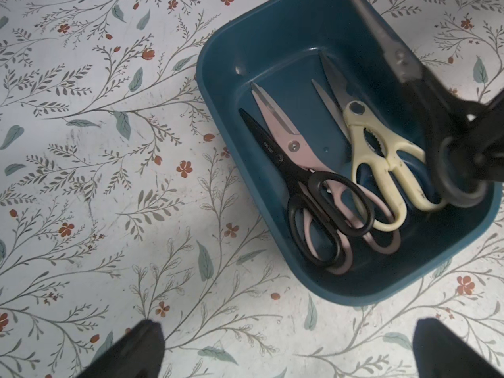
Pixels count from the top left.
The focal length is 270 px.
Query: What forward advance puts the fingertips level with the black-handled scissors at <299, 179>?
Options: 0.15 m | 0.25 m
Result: 0.15 m
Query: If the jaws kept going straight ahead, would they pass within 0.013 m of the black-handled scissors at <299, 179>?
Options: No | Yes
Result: No
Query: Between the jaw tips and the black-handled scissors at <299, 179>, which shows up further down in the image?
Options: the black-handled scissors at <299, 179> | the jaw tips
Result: the jaw tips
